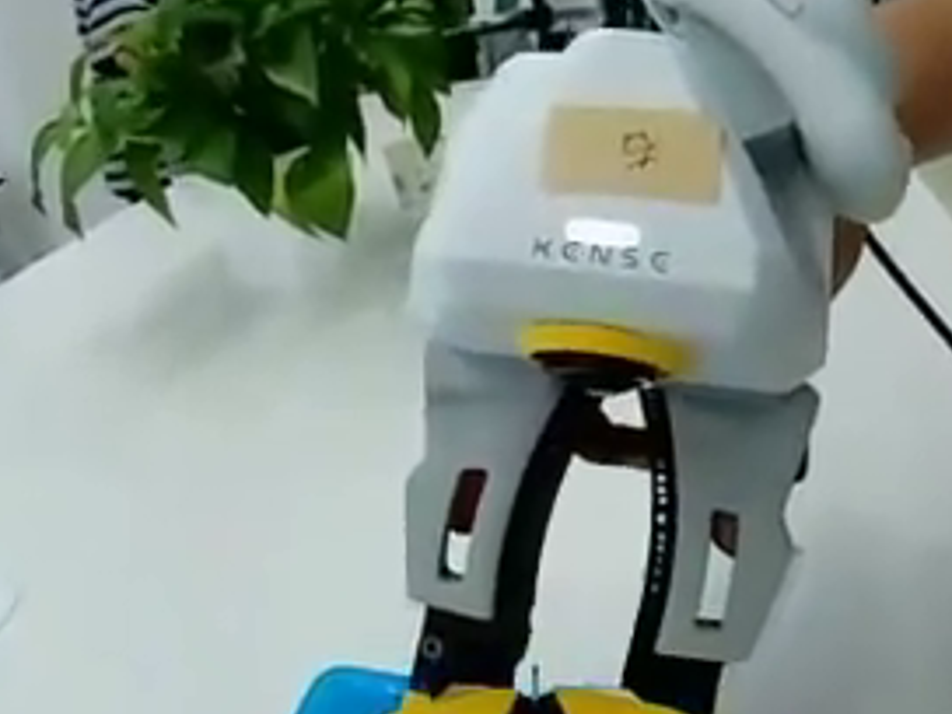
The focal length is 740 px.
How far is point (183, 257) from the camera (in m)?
0.807
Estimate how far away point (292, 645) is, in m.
0.293
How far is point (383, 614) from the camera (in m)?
0.306
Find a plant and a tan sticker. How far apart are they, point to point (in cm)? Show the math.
Plant: at (229, 89), depth: about 50.5 cm
Tan sticker: at (603, 152), depth: about 10.1 cm
Difference in the image plane: about 29.6 cm
Depth difference = 50.5 - 10.1 = 40.4 cm
Straight-line distance = sqrt(difference in the image plane^2 + depth difference^2) = sqrt(29.6^2 + 40.4^2) = 50.1 cm
